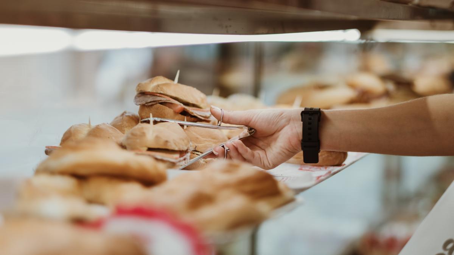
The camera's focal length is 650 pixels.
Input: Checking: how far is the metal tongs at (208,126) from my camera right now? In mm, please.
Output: ~827 mm
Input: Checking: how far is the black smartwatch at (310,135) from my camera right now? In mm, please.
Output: ~869 mm
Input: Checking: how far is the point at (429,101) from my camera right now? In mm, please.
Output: ~874 mm
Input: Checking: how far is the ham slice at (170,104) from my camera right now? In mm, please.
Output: ~840 mm
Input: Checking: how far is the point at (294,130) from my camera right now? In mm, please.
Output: ~881 mm
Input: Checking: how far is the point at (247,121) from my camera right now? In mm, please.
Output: ~875 mm
